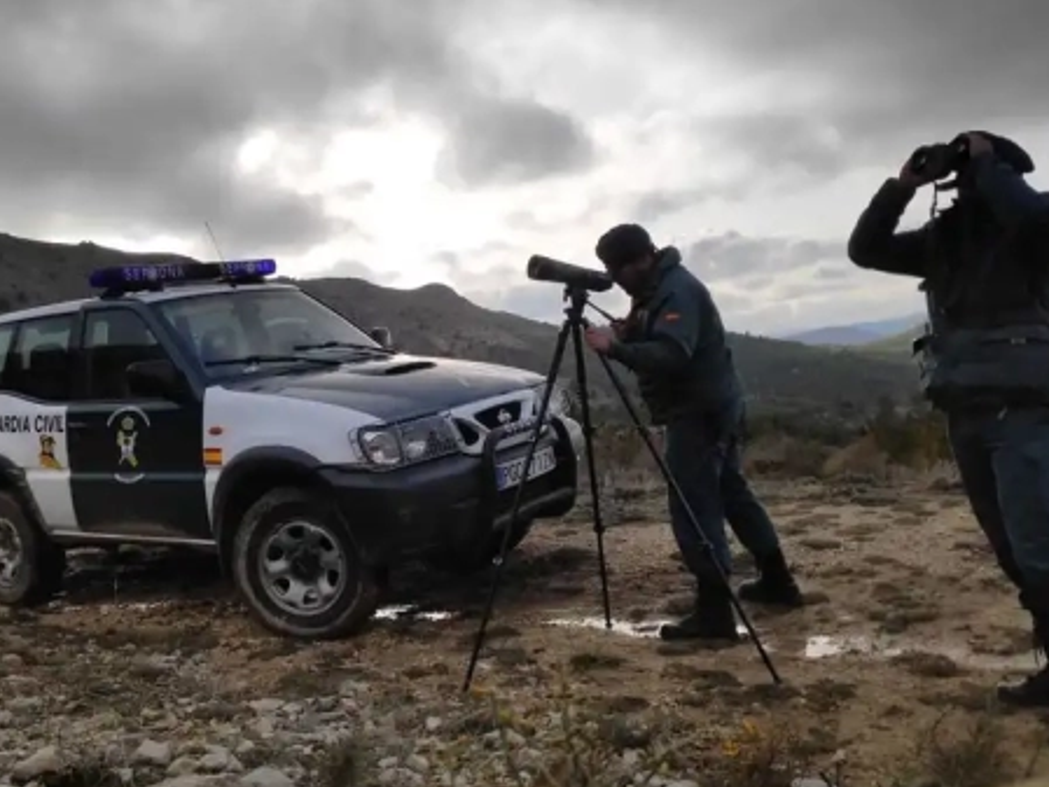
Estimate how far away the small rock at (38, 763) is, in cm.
407.8
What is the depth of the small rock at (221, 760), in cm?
410.2
